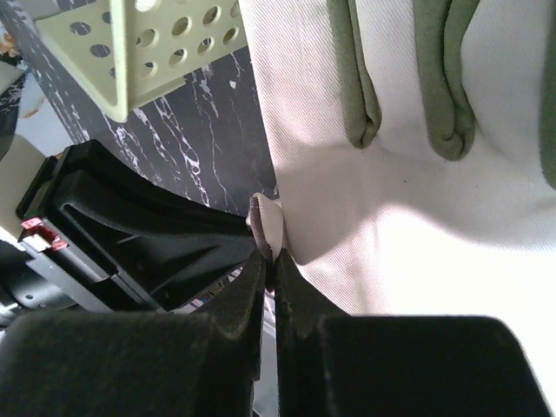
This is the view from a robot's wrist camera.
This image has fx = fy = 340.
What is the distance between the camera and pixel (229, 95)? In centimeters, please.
approx. 21.9 cm
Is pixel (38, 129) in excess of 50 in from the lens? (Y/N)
N
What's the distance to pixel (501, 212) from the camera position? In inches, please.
approx. 4.7 in
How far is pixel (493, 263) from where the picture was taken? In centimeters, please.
approx. 13.1 cm
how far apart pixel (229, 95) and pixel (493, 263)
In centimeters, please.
approx. 17.3 cm
